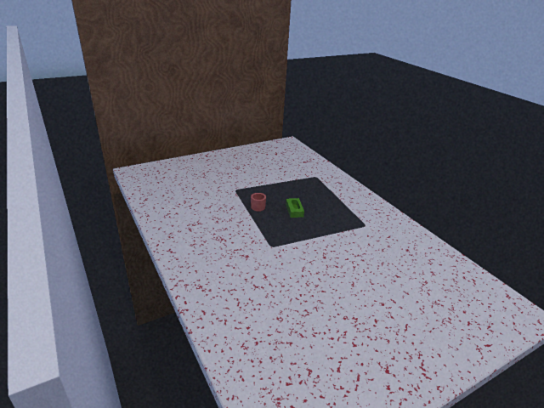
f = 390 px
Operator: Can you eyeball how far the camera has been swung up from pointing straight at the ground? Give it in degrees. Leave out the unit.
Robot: 57
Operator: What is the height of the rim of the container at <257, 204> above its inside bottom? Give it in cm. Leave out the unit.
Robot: 3
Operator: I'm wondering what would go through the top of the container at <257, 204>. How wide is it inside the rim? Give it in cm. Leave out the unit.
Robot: 3
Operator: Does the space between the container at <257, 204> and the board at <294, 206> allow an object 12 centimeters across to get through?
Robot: no
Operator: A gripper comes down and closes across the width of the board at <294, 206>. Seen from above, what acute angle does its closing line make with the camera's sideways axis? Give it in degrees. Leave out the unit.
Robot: 11
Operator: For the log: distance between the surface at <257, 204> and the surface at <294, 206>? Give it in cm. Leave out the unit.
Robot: 10
